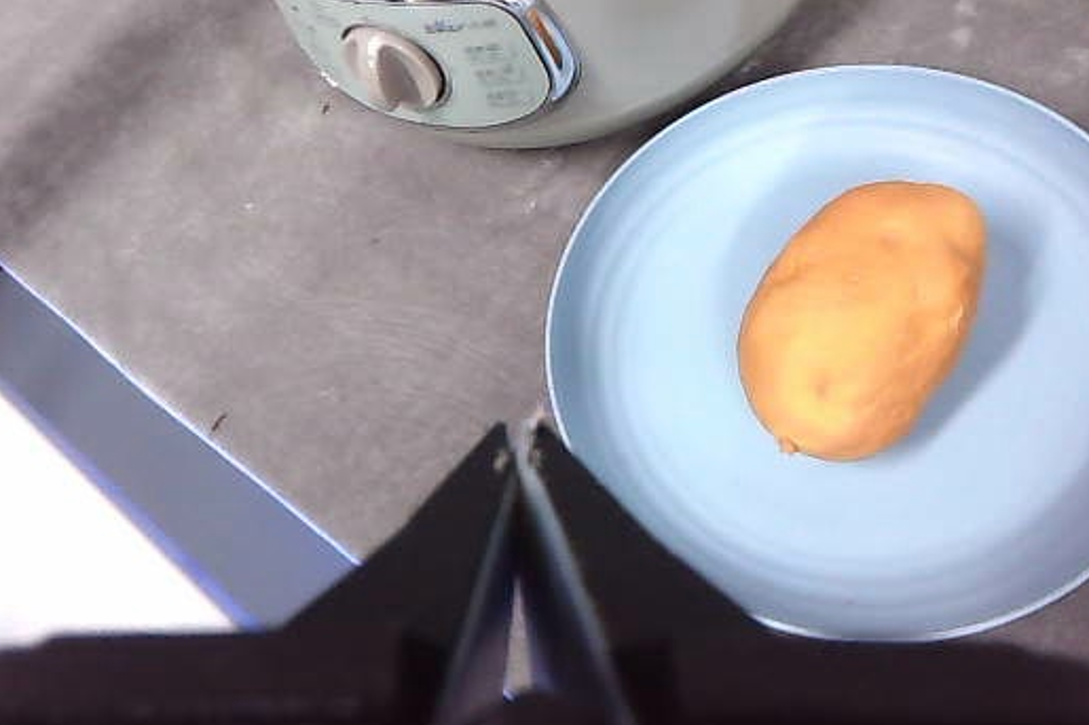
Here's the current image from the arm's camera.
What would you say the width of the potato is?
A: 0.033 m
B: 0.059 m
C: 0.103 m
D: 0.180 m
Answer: B
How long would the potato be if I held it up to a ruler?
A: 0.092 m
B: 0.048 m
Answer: A
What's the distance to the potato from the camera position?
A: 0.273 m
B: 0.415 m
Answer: A
